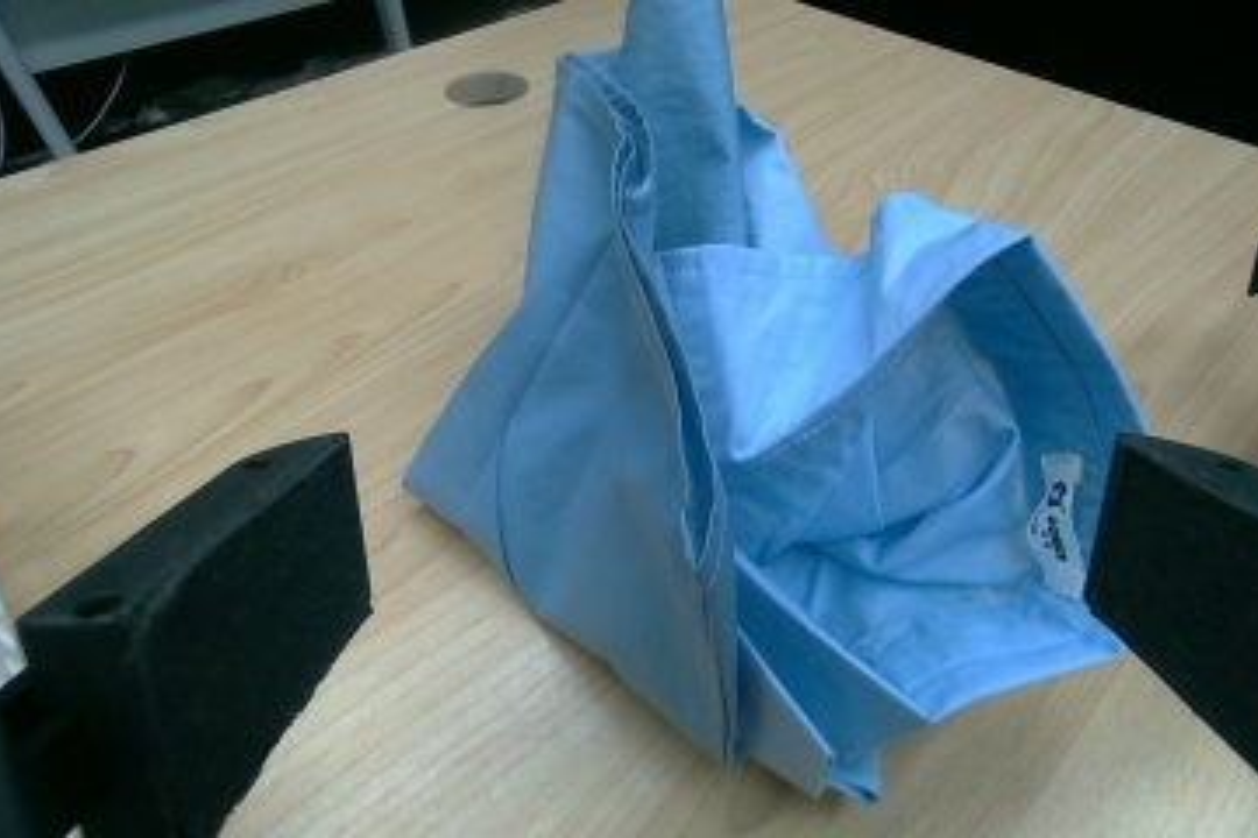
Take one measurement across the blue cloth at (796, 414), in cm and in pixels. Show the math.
Actual span ≈ 13.2 cm
Edges: (609, 666), (949, 209)
Span in the image = √((949 - 609)² + (666 - 209)²) = 570 px
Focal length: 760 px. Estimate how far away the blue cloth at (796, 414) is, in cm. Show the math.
Depth = focal length · actual span / span in the image = 760 · 13.2 / 570 = 17.6 cm
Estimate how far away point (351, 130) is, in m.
0.42
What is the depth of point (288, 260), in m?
0.33
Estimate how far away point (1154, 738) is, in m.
0.19
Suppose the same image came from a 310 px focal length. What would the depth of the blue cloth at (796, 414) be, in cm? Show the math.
Depth = focal length · actual span / span in the image = 310 · 13.2 / 570 = 7.2 cm
